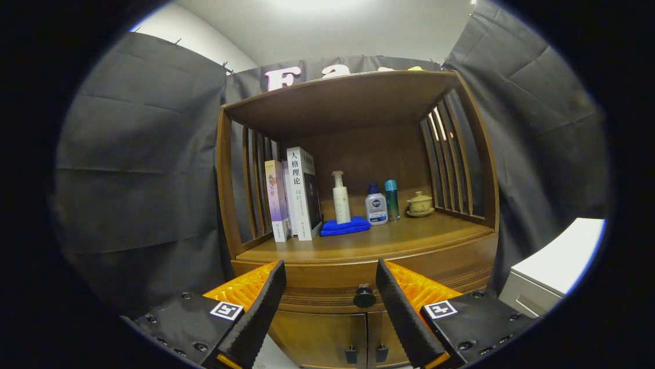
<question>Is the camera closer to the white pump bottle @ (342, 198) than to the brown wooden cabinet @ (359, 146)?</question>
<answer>yes</answer>
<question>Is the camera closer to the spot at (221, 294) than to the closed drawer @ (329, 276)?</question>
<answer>yes</answer>
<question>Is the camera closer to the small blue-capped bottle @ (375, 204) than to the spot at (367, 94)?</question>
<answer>no</answer>
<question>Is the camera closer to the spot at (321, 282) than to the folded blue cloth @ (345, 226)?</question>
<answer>yes</answer>
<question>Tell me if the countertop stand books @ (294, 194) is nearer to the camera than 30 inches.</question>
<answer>yes</answer>
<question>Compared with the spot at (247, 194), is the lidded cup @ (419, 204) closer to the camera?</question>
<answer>no</answer>
